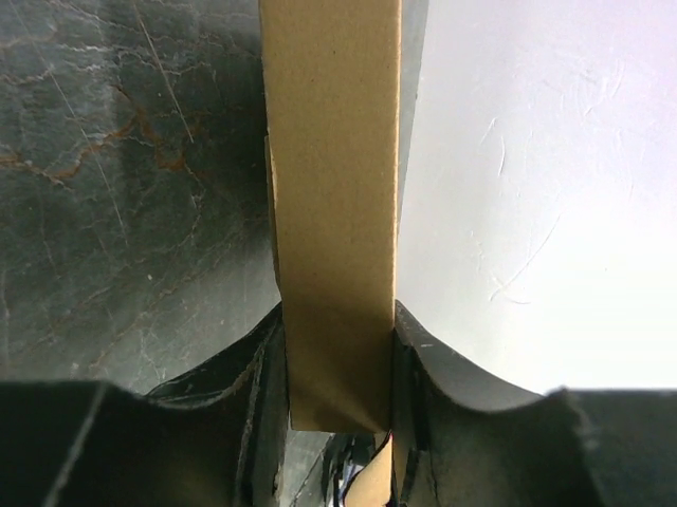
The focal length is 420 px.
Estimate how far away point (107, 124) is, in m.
0.127
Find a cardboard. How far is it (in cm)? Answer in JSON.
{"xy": [330, 52], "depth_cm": 9.5}
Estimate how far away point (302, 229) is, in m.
0.109
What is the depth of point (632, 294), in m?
0.704
